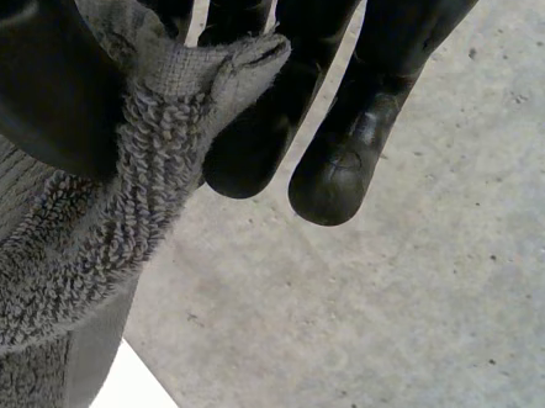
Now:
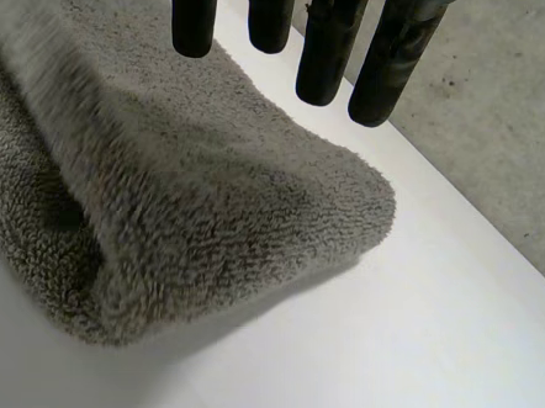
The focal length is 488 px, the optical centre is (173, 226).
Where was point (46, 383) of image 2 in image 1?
out of view
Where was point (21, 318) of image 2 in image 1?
out of view
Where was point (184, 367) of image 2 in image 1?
out of view
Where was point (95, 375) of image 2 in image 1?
out of view
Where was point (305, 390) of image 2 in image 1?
out of view
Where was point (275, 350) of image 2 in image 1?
out of view
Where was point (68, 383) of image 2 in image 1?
out of view
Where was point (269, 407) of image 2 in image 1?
out of view
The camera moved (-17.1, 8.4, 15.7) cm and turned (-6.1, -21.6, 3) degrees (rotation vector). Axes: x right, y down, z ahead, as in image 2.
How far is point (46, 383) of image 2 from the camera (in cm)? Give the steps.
In image 1: out of view, so can't triangulate
Depth by eye ≈ 14.1 cm
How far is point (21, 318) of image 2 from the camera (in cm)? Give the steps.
In image 1: out of view, so can't triangulate
Depth by eye ≈ 15.0 cm
